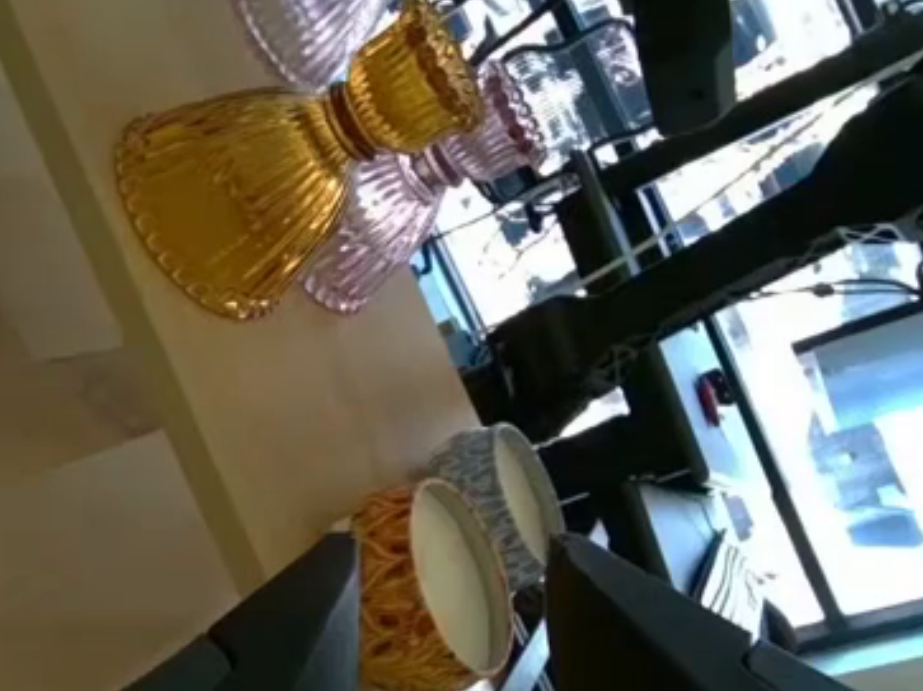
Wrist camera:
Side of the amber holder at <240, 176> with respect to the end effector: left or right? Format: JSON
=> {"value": "left"}
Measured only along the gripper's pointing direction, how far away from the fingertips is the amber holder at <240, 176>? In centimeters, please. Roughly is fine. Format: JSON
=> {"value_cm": 15}
